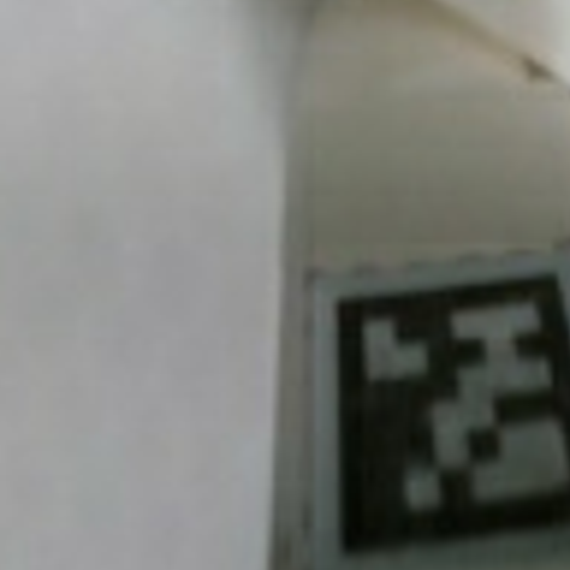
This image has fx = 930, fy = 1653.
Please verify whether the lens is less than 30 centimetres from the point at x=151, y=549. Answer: Yes.
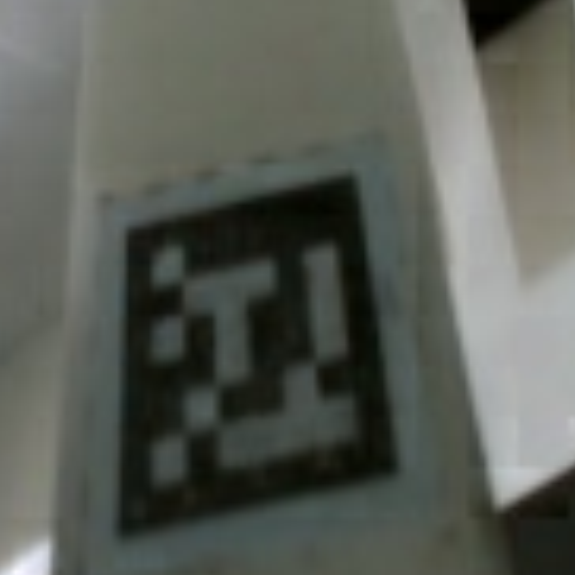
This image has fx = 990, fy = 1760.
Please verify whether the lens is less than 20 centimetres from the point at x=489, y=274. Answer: Yes.
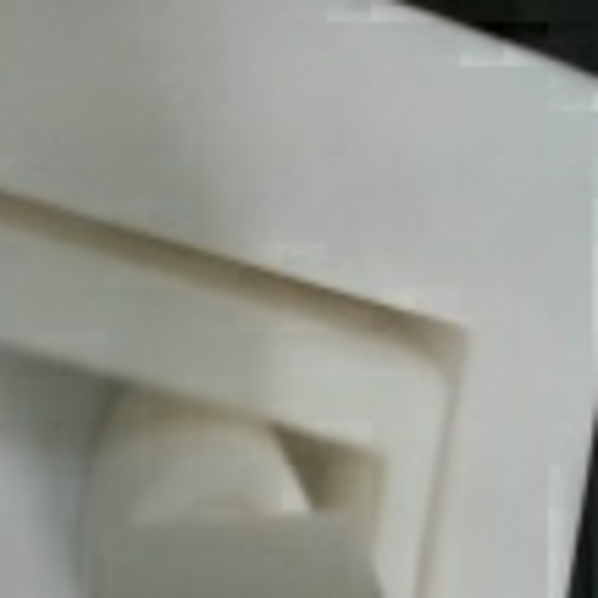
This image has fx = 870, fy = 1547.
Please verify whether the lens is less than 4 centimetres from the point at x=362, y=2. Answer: No.
